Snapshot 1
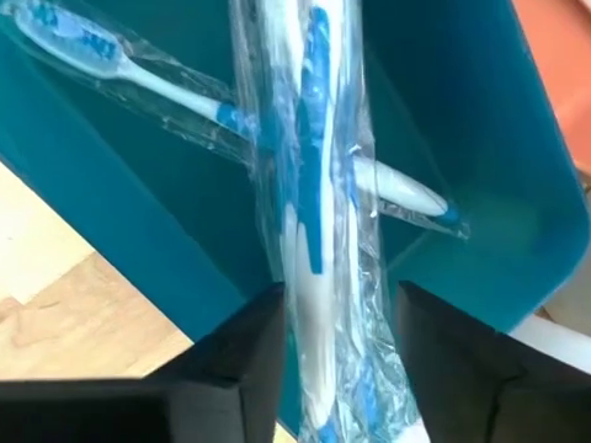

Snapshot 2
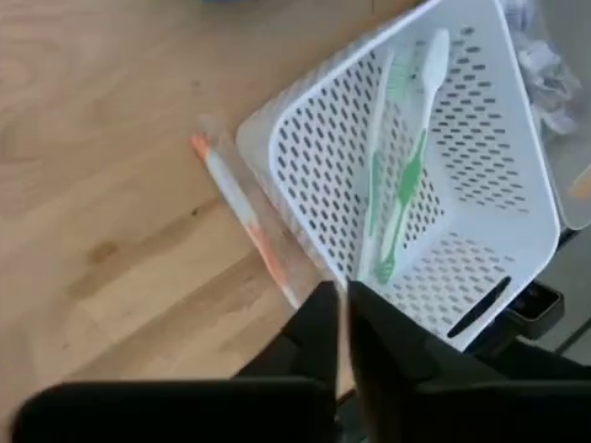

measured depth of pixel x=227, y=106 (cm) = 23.2
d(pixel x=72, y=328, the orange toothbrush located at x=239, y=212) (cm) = 11.8
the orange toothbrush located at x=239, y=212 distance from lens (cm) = 25.8
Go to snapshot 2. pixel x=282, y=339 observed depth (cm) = 7.2
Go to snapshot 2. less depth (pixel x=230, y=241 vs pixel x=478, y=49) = pixel x=478, y=49
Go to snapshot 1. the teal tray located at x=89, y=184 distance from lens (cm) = 11.1
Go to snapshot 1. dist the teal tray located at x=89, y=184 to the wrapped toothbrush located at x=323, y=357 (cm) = 7.9
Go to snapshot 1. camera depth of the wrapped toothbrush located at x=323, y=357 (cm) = 10.2
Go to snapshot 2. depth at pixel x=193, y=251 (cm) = 25.8
